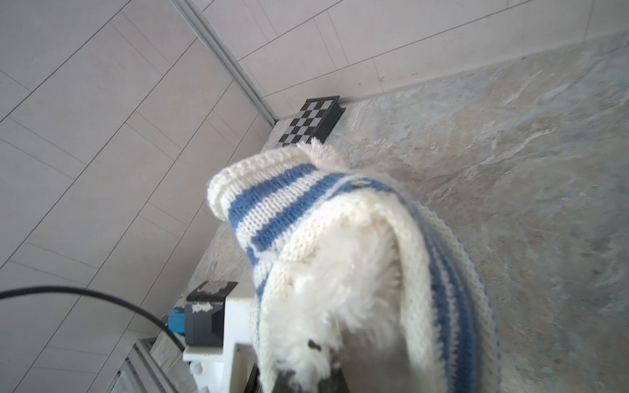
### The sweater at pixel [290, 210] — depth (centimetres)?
Around 8.9 centimetres.

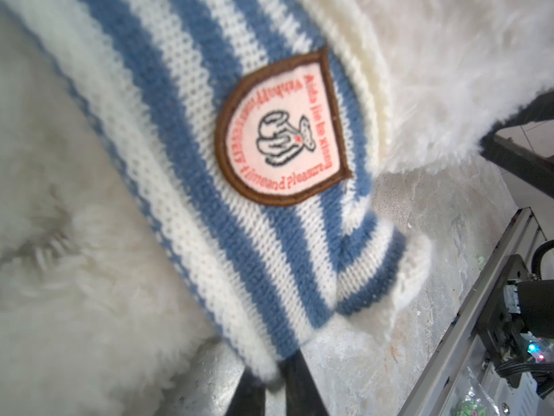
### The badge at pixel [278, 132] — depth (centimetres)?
Around 6.4 centimetres.

